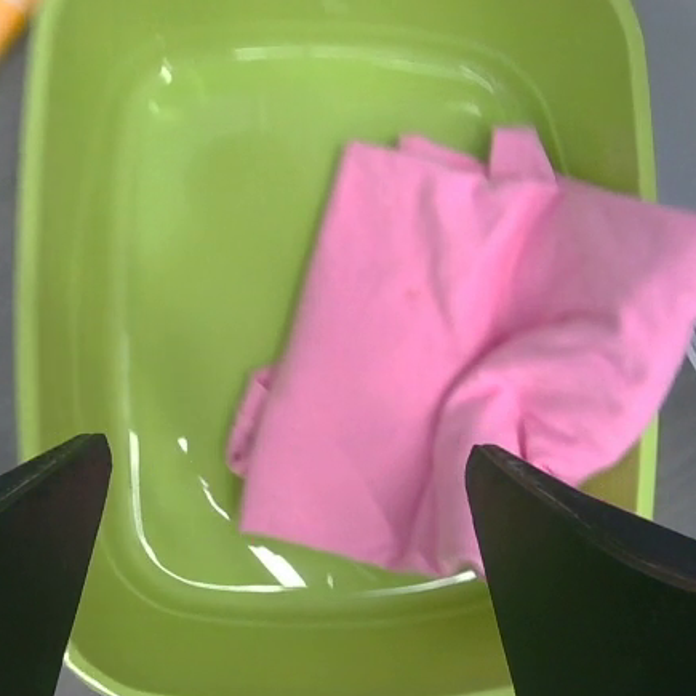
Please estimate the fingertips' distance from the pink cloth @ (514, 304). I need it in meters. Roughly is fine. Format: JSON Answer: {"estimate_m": 0.21}
